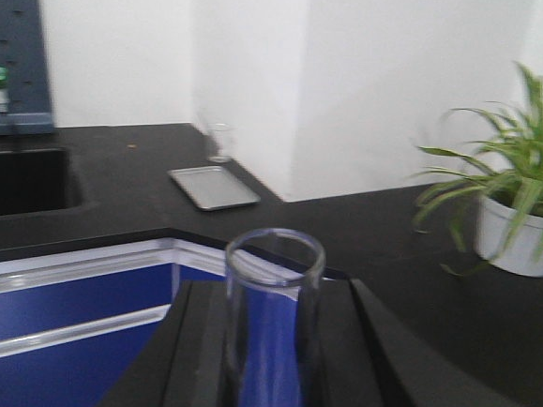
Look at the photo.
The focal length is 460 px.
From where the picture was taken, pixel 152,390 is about 8 centimetres away.
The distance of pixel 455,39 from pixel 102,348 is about 110 centimetres.
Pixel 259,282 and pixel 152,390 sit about 3 centimetres from each other.
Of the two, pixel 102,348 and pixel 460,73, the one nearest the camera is pixel 102,348.
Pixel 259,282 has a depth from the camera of 10 centimetres.
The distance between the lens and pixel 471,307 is 79 centimetres.
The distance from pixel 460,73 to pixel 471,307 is 67 centimetres.
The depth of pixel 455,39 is 115 centimetres.
